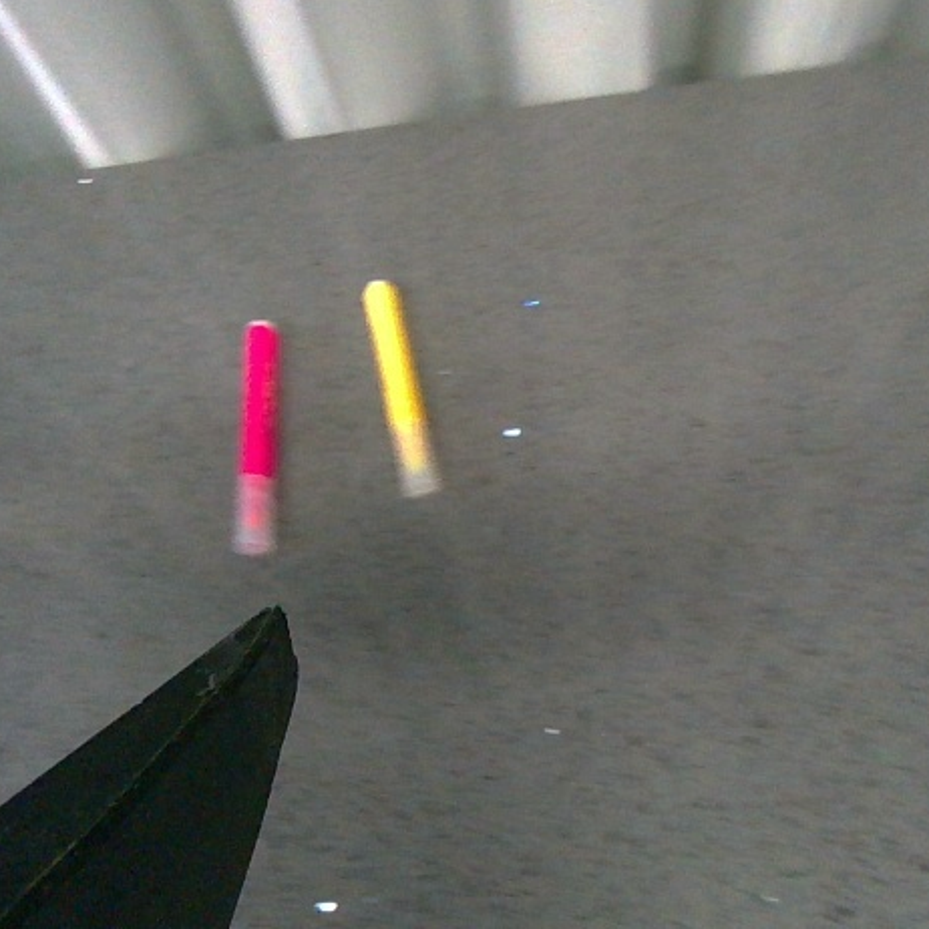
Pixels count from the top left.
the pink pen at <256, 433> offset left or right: left 14.9 centimetres
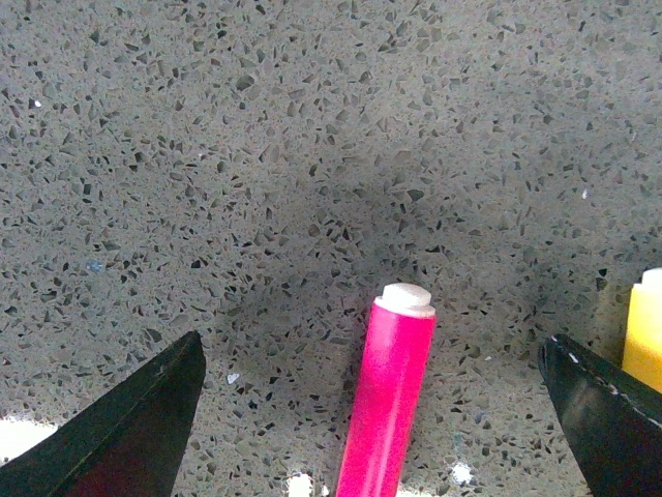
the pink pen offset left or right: right 0.6 centimetres
